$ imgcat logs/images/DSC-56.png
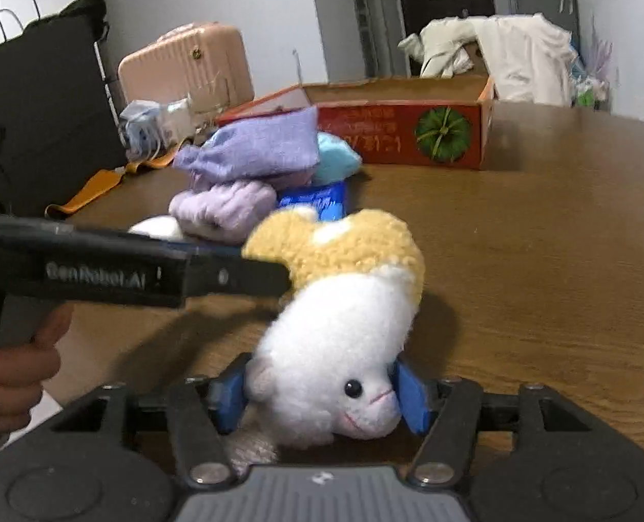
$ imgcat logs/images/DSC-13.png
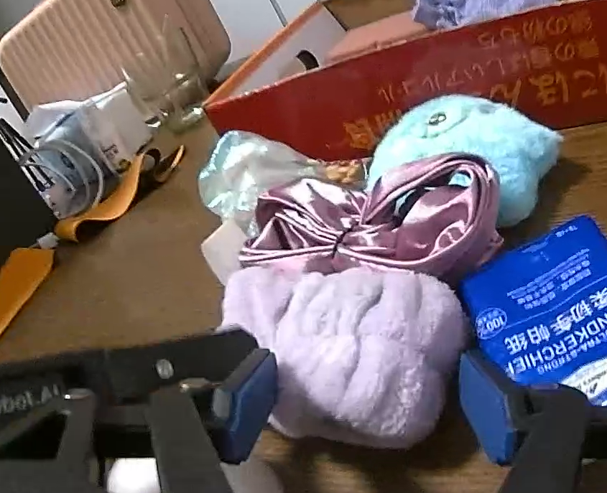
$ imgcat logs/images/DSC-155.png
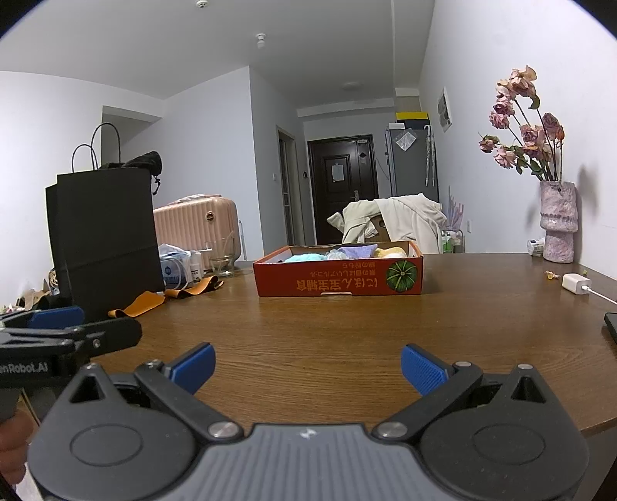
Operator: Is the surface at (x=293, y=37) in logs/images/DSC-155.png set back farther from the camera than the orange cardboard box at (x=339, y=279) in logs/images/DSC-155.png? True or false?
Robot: True.
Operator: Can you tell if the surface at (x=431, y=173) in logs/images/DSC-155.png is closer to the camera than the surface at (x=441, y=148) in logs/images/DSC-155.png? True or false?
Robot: False.
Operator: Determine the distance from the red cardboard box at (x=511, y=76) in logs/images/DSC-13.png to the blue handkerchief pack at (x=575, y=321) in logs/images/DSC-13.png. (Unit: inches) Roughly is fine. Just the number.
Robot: 6
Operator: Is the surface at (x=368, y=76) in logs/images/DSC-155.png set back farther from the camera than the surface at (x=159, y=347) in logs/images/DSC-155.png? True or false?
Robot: True.
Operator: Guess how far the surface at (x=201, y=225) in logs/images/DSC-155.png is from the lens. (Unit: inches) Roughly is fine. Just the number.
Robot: 34
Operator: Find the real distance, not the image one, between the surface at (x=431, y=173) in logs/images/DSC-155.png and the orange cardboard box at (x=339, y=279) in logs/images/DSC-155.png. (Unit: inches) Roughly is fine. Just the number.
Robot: 118
